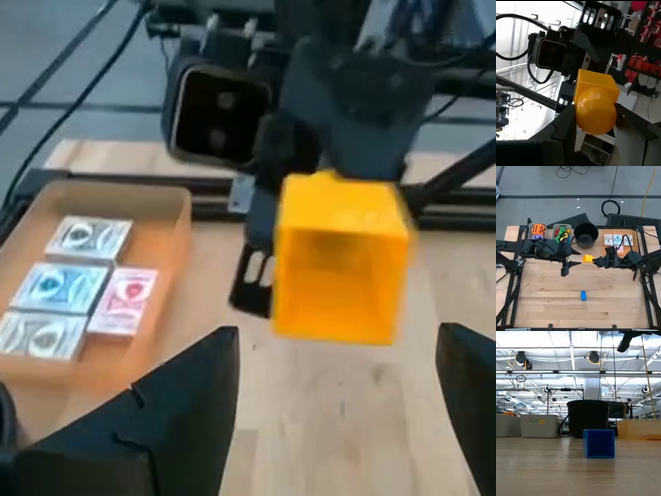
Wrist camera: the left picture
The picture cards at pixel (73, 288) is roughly 9.0 centimeters across.
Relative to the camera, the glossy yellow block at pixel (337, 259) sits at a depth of 11.7 centimeters.
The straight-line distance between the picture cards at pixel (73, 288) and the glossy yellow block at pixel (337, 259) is 50.2 centimeters.
